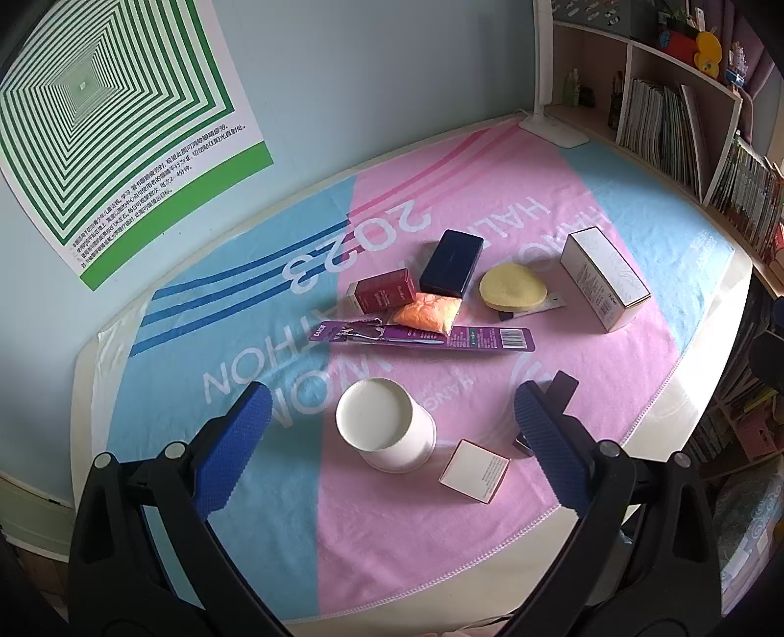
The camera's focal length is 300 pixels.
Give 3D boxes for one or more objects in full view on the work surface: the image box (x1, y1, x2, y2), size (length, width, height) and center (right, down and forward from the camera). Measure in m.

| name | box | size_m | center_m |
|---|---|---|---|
| white paper cup | [336, 378, 436, 473] | [0.062, 0.054, 0.086] | [0.000, 0.089, 0.222] |
| small white box | [561, 226, 651, 332] | [0.111, 0.056, 0.049] | [0.233, -0.037, 0.275] |
| dark red box | [346, 268, 415, 314] | [0.071, 0.030, 0.044] | [-0.011, -0.024, 0.322] |
| purple toothbrush package | [309, 318, 535, 352] | [0.224, 0.033, 0.022] | [0.029, 0.017, 0.300] |

